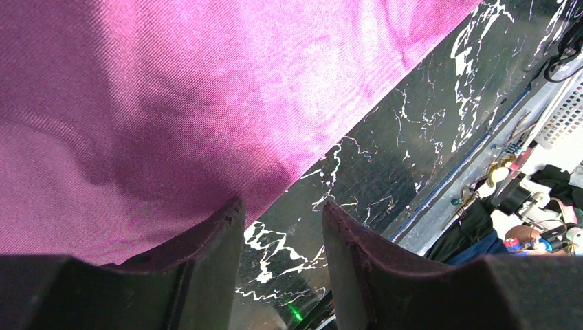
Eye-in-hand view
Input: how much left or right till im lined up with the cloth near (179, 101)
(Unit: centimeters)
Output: left: 3.4
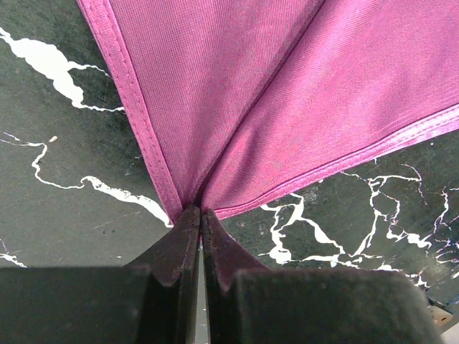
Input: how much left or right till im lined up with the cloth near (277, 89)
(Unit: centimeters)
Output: right: 3.1
